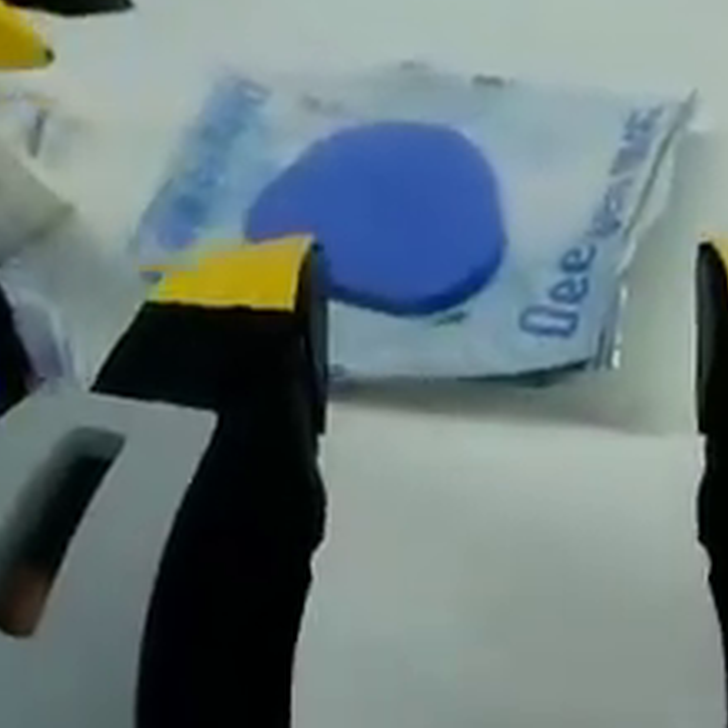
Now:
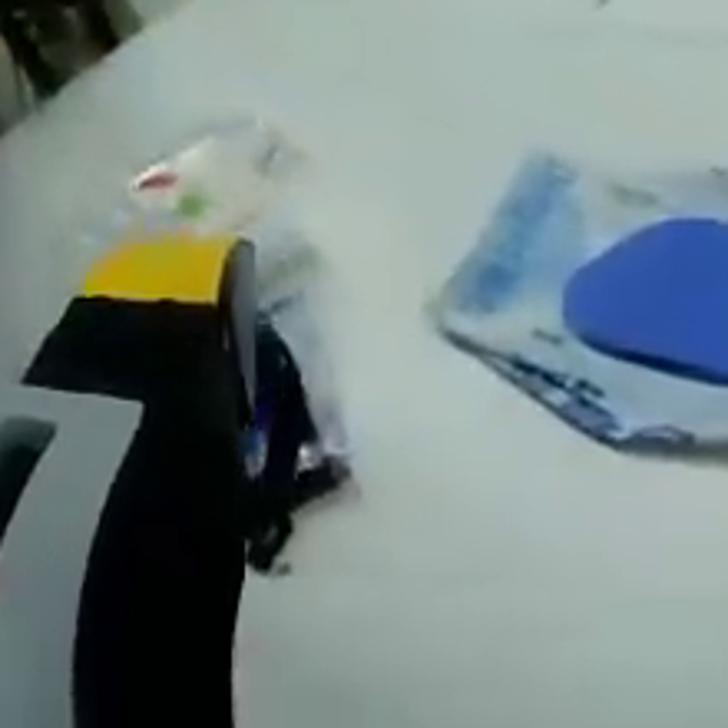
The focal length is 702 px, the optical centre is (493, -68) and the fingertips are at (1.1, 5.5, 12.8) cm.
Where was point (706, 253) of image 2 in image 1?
[394, 160]
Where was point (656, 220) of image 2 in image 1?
[341, 127]
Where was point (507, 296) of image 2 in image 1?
[200, 225]
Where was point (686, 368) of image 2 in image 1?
[360, 296]
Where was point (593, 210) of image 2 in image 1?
[283, 125]
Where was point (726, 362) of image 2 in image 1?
[401, 286]
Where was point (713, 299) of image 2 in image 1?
[404, 213]
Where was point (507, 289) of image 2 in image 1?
[201, 218]
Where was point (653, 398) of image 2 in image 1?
[338, 331]
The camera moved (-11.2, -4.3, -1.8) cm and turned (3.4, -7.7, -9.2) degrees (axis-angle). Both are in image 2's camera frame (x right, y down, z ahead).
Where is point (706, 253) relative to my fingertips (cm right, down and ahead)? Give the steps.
In image 1: (394, 160)
Lens distortion: too large to triangulate
Estimated depth ≈ 26.4 cm
Right of the camera ≈ 9.0 cm
Down from the camera ≈ 13.5 cm
Offset = (right, down, depth) - fingertips = (9.0, 13.5, 26.4) - (1.1, 5.5, 12.8) = (7.9, 8.0, 13.6) cm
Between the fingers? no
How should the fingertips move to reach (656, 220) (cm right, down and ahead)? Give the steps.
In image 1: (341, 127)
Lens distortion: too large to triangulate
Estimated depth ≈ 29.2 cm
Right of the camera ≈ 7.4 cm
Down from the camera ≈ 13.0 cm
Offset = (right, down, depth) - fingertips = (7.4, 13.0, 29.2) - (1.1, 5.5, 12.8) = (6.3, 7.5, 16.4) cm
Between the fingers? no
